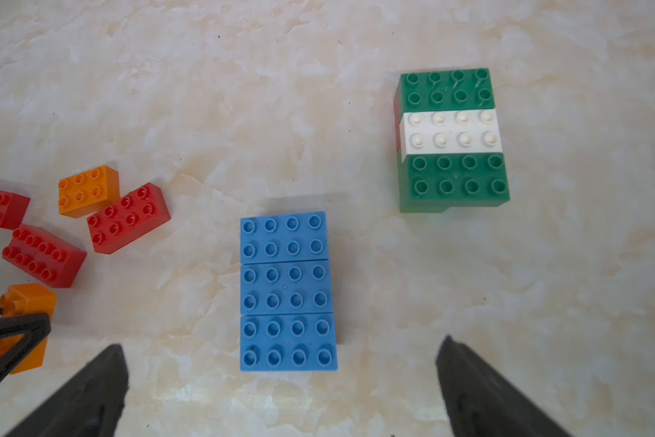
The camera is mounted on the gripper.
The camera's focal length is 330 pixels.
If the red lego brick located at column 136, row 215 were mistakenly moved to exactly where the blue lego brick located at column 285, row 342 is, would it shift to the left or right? right
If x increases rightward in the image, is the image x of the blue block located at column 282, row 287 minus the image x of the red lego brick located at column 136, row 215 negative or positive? positive
